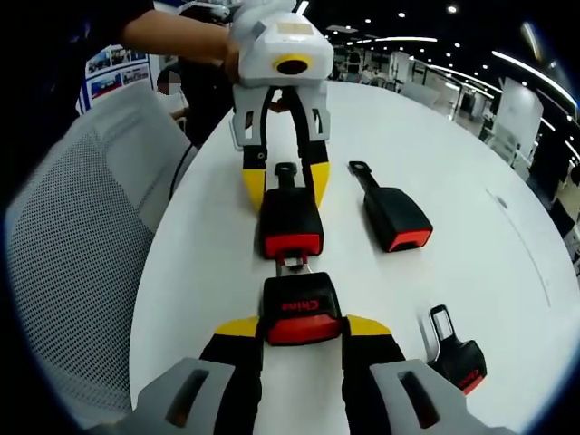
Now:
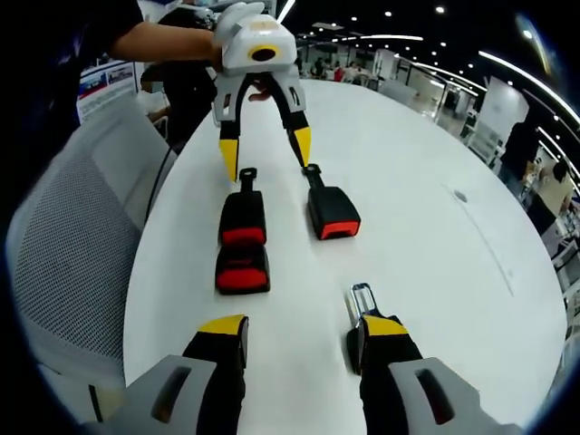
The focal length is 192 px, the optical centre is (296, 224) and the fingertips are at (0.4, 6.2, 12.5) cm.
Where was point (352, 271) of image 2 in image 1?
[426, 289]
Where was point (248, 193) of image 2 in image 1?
[291, 190]
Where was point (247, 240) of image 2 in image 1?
[298, 250]
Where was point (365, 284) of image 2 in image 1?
[443, 306]
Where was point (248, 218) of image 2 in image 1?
[296, 222]
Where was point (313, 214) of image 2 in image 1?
[377, 220]
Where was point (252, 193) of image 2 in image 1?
[295, 190]
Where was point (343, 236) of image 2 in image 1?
[410, 247]
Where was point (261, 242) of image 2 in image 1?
[316, 252]
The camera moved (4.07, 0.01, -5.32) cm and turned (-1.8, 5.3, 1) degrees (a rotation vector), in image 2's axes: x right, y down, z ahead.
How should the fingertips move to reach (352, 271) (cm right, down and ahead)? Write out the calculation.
In image 1: (426, 289)
Lens distortion: too large to triangulate
Depth ~ 20.3 cm
Right of the camera ~ 6.2 cm
Down from the camera ~ 5.2 cm
Offset = (right, down, depth) - fingertips = (6.2, 5.2, 20.3) - (0.4, 6.2, 12.5) = (5.8, -1.0, 7.8) cm
Between the fingers? no
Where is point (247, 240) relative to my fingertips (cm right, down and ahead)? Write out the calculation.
In image 1: (298, 250)
Lens distortion: small
Without the rotation = (298, 250) rotated by (1.8, -5.3, -1) degrees = (281, 244)
Disparity in x = 281 - 247 = 34 px
Pixels from centre = 281 - 296 = -15 px
Depth = (focal length * move right - pixels from centre * move ahead) / disparity = (192 * 4.07 - (-15) * (-5.32)) / 34 = (781.44 - 79.8) / 34 = 701.64 / 34 = 20.6 cm
Right of the camera ~ -5.4 cm
Down from the camera ~ 1.8 cm
Offset = (right, down, depth) - fingertips = (-5.4, 1.8, 20.6) - (0.4, 6.2, 12.5) = (-5.8, -4.4, 8.1) cm
Between the fingers? no
